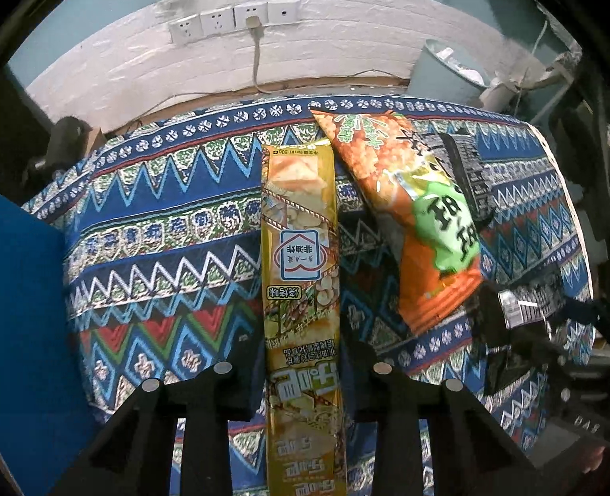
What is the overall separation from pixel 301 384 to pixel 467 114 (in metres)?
0.305

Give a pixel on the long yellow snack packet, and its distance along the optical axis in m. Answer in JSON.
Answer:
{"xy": [299, 277], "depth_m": 0.106}

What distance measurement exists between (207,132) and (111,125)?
30.75 inches

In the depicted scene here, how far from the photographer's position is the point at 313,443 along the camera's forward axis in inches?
3.46

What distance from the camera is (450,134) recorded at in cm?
16.5

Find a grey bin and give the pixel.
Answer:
(446,69)

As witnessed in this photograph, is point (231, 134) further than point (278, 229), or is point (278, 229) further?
point (231, 134)

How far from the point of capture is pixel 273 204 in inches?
4.44

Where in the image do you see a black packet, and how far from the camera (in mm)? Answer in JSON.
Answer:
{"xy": [466, 170], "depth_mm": 160}

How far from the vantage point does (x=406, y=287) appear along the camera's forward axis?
0.436 feet

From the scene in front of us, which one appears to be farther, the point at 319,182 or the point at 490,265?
the point at 490,265

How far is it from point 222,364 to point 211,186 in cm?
12.6

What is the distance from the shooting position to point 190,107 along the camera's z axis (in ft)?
2.103

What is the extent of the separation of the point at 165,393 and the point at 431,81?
2.692ft

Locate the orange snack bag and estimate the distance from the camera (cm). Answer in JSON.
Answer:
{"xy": [413, 213], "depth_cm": 12.5}

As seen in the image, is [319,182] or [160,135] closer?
[319,182]

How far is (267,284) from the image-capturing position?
106 mm

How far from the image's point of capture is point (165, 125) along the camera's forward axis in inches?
6.22

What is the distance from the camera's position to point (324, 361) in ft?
0.325

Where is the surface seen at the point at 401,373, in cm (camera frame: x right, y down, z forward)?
(3.4, 4.3, 7.2)

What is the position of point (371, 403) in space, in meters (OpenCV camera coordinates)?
(0.021, 0.048, 0.063)

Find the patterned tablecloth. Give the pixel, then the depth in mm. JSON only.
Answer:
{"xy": [163, 238], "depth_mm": 145}
